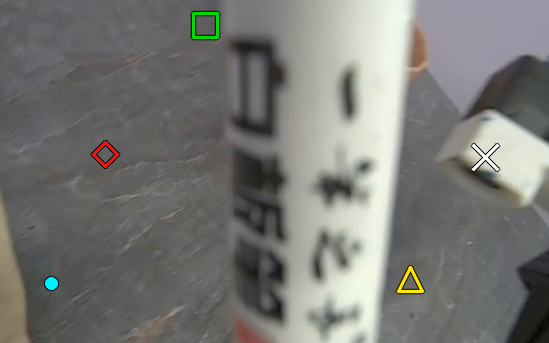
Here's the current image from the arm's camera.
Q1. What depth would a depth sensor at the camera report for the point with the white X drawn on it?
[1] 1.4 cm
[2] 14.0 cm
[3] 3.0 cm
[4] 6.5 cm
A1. [2]

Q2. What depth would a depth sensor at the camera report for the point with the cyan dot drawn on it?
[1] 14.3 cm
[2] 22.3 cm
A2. [2]

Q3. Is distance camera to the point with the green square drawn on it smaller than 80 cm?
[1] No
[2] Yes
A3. [2]

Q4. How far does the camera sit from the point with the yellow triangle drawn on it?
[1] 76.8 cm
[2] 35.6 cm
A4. [2]

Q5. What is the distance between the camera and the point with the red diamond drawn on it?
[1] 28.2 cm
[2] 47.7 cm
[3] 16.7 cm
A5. [1]

